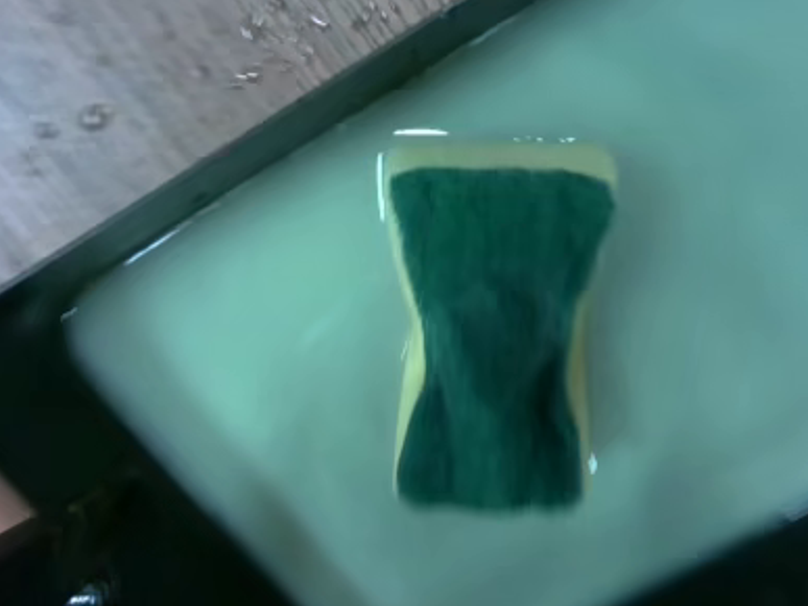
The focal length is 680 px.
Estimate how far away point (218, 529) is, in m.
0.198
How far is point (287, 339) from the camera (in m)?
0.187
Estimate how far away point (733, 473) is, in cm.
20.7
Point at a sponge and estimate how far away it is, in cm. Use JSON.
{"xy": [500, 210], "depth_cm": 15.7}
